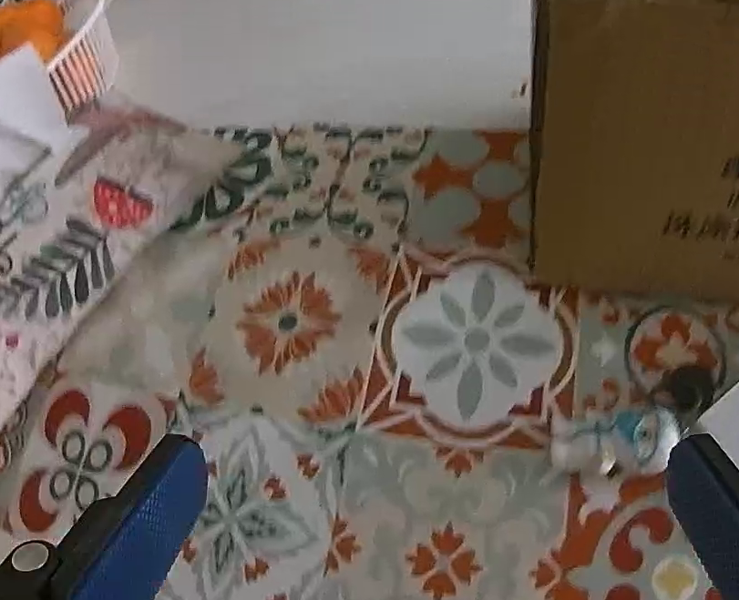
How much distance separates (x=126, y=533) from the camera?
8.1cm

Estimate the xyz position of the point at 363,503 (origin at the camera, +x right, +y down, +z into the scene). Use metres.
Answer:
(-0.004, 0.085, 0.223)

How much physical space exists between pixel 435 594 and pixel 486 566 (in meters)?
0.023

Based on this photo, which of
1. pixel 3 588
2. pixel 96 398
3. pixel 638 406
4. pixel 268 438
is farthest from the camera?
pixel 96 398

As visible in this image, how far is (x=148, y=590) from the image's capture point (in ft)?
0.277

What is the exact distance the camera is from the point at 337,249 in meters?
0.298

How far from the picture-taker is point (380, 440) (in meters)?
0.237

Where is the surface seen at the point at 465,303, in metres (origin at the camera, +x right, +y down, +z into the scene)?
(0.045, 0.002, 0.264)

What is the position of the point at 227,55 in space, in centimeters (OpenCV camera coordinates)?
(-12.7, -20.7, 43.9)

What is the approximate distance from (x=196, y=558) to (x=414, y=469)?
0.106m

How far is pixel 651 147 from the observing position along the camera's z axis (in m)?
0.167

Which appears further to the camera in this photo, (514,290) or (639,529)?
(514,290)

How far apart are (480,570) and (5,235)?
0.950 feet

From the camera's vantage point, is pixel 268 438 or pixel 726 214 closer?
pixel 726 214

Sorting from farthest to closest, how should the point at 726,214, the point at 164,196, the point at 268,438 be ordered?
the point at 164,196 > the point at 268,438 > the point at 726,214

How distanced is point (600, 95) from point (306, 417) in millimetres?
180

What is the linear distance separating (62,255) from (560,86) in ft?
0.850

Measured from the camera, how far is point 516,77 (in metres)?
0.351

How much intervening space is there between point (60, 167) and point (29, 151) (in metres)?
0.022

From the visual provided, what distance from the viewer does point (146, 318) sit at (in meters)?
0.299

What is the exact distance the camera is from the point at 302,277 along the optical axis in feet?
0.958

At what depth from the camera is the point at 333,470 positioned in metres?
0.234

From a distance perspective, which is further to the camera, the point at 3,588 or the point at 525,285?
the point at 525,285
